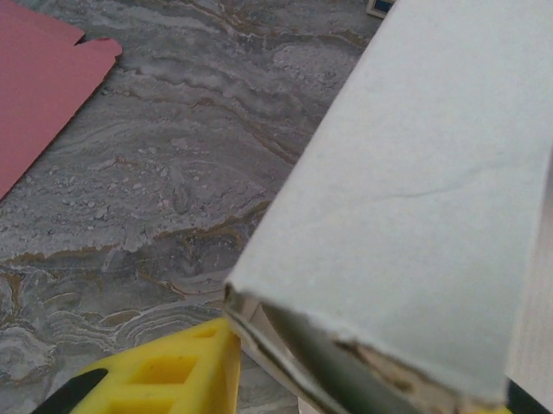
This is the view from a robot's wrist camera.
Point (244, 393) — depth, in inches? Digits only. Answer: 5.7
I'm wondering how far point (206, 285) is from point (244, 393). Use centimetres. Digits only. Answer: 5.0
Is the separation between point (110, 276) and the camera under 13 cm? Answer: No.
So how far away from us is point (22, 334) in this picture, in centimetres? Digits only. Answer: 14.8
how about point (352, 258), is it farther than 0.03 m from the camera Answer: Yes.
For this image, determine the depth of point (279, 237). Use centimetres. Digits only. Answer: 6.6
